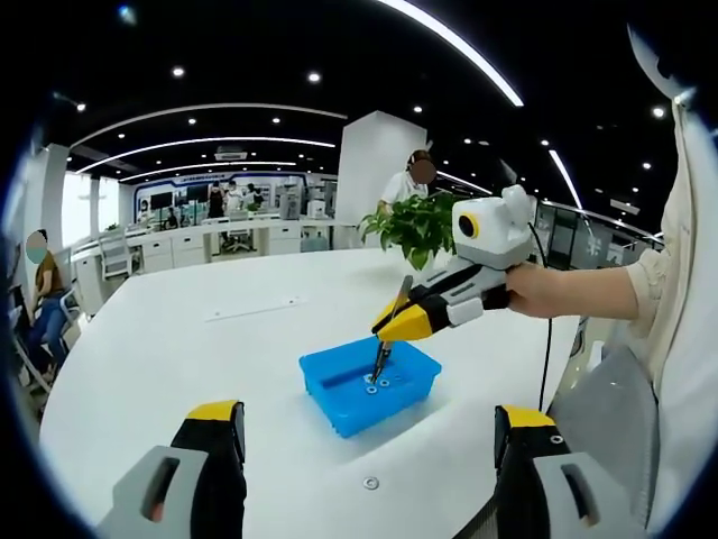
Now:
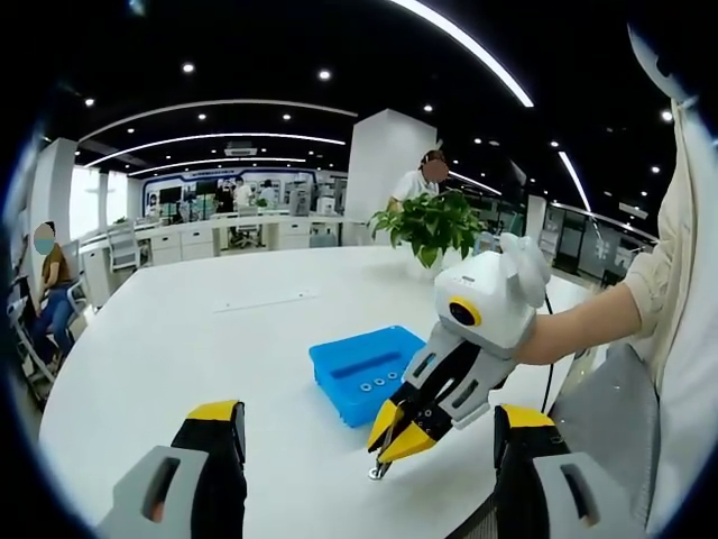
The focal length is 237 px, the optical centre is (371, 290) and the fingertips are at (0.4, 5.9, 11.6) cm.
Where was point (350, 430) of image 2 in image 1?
[343, 441]
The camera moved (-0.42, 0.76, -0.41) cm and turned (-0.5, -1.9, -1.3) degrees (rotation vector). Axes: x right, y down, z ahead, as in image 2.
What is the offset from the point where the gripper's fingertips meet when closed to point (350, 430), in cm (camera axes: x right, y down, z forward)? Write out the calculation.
In image 1: (343, 441)
Lens distortion: too large to triangulate
Depth ~ 24.8 cm
Right of the camera ~ -2.6 cm
Down from the camera ~ 16.8 cm
Offset = (right, down, depth) - fingertips = (-2.6, 16.8, 24.8) - (0.4, 5.9, 11.6) = (-3.0, 10.9, 13.2) cm
If I closed now, would that point be between the fingertips? no
